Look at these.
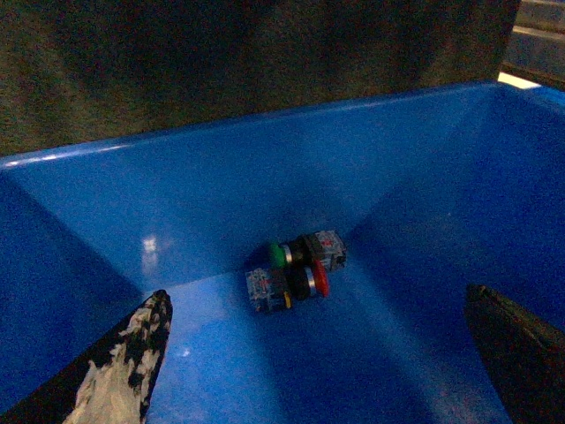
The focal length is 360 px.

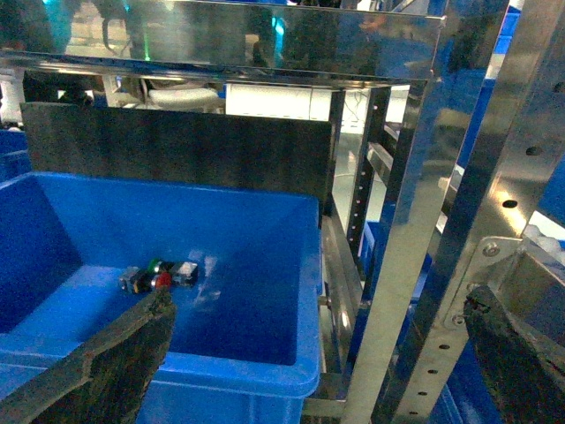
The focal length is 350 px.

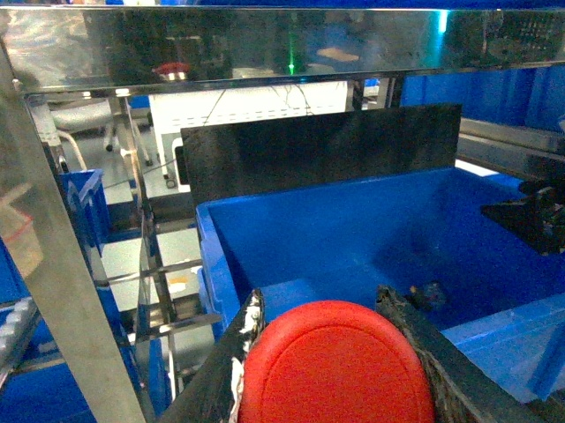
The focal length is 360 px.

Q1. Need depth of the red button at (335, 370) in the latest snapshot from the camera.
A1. Depth: 6.8 centimeters.

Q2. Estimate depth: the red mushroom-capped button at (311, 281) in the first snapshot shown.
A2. Roughly 32.9 centimeters from the viewpoint.

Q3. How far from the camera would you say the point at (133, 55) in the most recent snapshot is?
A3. 17.6 centimeters.

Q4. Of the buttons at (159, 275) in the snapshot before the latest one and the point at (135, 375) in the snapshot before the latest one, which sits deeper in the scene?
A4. The buttons at (159, 275) in the snapshot before the latest one, it's more distant.

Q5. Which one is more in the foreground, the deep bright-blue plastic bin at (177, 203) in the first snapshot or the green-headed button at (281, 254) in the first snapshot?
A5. The deep bright-blue plastic bin is nearer the lens.

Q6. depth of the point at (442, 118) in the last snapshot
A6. Around 61.2 centimeters.

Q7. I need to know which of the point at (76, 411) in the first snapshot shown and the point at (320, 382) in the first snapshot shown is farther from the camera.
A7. It would be the point at (320, 382) in the first snapshot shown.

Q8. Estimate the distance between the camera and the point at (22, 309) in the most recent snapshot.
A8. Its depth is about 59.7 centimeters.

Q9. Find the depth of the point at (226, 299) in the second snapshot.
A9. It's 56.2 centimeters away.

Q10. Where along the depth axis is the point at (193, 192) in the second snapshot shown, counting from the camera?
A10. Estimated at 54.2 centimeters.

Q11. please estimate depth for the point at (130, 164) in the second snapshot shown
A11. Looks like 55.7 centimeters.

